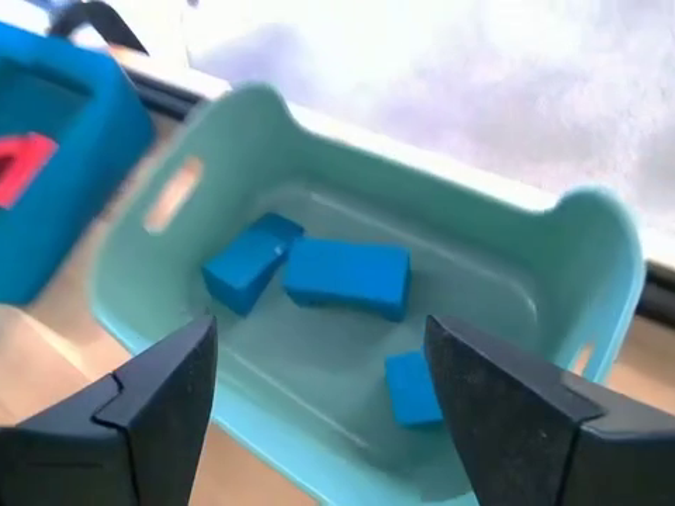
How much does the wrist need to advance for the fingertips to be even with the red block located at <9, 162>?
Approx. 26.5 cm.
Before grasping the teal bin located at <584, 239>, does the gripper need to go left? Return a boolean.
False
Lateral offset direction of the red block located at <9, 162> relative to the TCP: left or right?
Left.
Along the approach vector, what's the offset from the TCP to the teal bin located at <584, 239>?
Approx. 7.4 cm.
